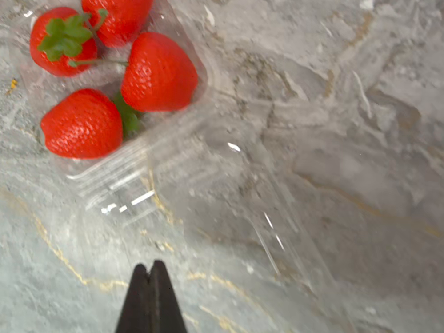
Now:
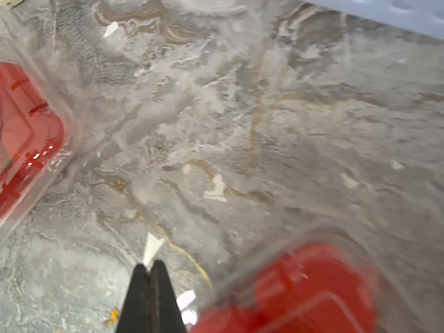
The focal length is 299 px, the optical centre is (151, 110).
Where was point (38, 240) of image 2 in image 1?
out of view
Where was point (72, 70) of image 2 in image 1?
out of view
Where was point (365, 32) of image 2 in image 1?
out of view
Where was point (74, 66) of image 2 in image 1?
out of view
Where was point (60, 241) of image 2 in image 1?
out of view
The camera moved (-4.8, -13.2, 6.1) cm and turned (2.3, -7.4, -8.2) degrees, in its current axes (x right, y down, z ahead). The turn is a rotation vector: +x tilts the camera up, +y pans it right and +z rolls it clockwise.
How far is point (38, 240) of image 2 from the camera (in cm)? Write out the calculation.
Match in image 1: out of view, so can't triangulate
Estimated depth ≈ 20.3 cm
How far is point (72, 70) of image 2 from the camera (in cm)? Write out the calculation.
Match in image 1: out of view, so can't triangulate
Estimated depth ≈ 21.6 cm
